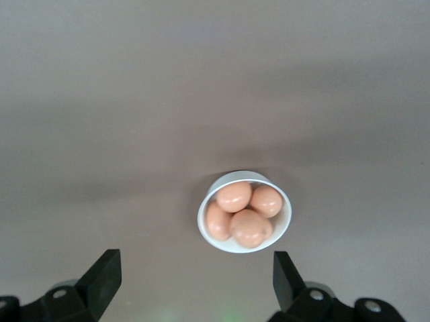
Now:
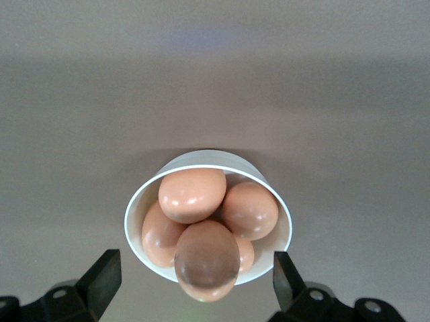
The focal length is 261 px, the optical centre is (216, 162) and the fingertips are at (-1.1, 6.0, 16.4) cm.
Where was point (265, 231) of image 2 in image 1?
[276, 211]
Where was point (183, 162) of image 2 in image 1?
[226, 180]
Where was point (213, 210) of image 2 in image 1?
[246, 204]
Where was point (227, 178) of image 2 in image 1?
[251, 185]
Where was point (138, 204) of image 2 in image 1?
[203, 208]
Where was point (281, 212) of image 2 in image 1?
[284, 200]
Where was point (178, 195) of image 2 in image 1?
[228, 197]
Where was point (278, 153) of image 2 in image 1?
[277, 167]
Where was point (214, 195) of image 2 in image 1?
[246, 195]
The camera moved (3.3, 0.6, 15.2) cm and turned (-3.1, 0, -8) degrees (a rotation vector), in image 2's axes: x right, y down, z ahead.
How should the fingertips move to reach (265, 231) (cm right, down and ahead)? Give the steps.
In image 1: (276, 211)
Lens distortion: small
Without the rotation = (276, 211) rotated by (3.1, 0, 8) degrees = (269, 204)
Parallax in y = 204 - 231 = -27 px
Pixels from centre = 204 - 162 = 42 px
Depth = (focal length * move down - pixels from centre * move ahead) / parallax = (261 * 0.6 - 42 * 15.2) / (-27) = (156.6 - 638.4) / (-27) = -481.8 / (-27) = 17.8 cm
Right of the camera = (x - centre x) * depth / focal length = (265 - 216) * 17.8 / 261 = 3.3 cm
Down from the camera = (y - centre y) * depth / focal length = (231 - 162) * 17.8 / 261 = 4.7 cm
Offset = (right, down, depth) - fingertips = (3.3, 4.7, 17.8) - (-1.1, 6.0, 16.4) = (4.4, -1.3, 1.4) cm
If I closed now, would that point be between the fingertips? no
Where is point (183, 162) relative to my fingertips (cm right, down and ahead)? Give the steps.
In image 1: (226, 180)
Lens distortion: small
Without the rotation = (226, 180) rotated by (3.1, 0, 8) degrees = (224, 167)
Parallax in x = 224 - 183 = 41 px
Pixels from centre = 224 - 216 = 8 px
Depth = (focal length * move right - pixels from centre * move ahead) / parallax = (261 * 3.3 - 8 * 15.2) / 41 = (861.3 - 121.6) / 41 = 739.7 / 41 = 18.0 cm
Right of the camera = (x - centre x) * depth / focal length = (183 - 216) * 18.0 / 261 = -2.3 cm
Down from the camera = (y - centre y) * depth / focal length = (162 - 162) * 18.0 / 261 = 0.0 cm
Offset = (right, down, depth) - fingertips = (-2.3, 0.0, 18.0) - (-1.1, 6.0, 16.4) = (-1.2, -6.0, 1.6) cm
If I closed now, would that point be between the fingertips? no
